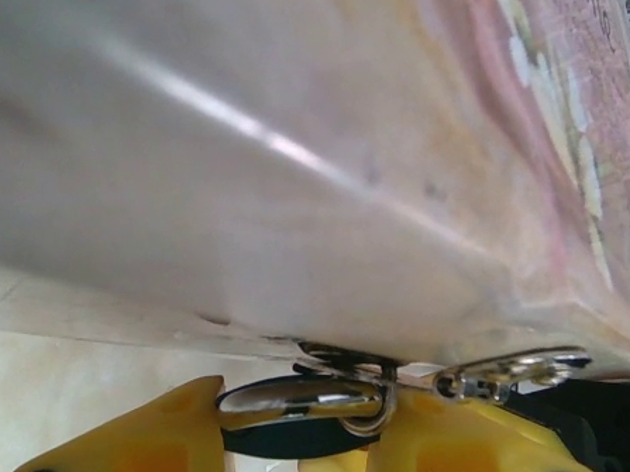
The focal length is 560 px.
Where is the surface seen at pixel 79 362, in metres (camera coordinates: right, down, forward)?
(-0.069, 0.037, 0.162)

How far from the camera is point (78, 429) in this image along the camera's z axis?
0.540 ft

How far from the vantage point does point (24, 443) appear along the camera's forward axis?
0.150 m

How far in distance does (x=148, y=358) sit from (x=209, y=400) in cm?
11.2

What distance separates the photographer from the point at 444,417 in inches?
3.03

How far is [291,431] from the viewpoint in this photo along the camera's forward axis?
0.251 feet

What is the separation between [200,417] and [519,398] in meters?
0.094

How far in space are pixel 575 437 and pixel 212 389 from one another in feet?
0.335

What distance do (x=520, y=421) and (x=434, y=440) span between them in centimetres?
7.4

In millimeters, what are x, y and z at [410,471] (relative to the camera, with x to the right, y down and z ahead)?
(11, 27, 66)

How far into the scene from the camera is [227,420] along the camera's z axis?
0.250ft

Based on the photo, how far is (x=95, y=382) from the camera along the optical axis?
0.168m

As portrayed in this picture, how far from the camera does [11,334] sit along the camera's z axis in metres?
0.143

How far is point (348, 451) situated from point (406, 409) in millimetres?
14

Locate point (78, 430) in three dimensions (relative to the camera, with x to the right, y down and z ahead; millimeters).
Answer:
(-71, 58, 165)

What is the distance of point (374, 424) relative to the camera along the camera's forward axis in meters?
0.078

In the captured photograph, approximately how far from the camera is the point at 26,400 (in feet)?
0.489
